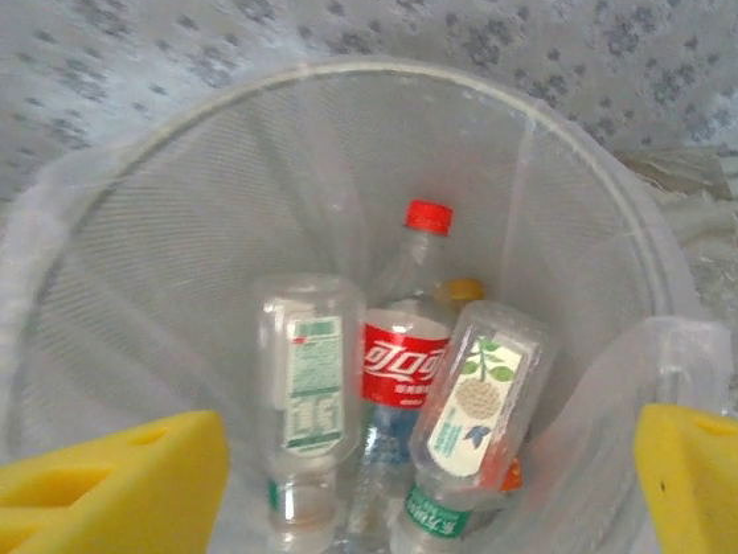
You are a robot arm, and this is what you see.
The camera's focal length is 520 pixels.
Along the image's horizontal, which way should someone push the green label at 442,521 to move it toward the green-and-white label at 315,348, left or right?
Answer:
Left
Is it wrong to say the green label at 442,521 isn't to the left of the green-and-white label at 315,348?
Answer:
No
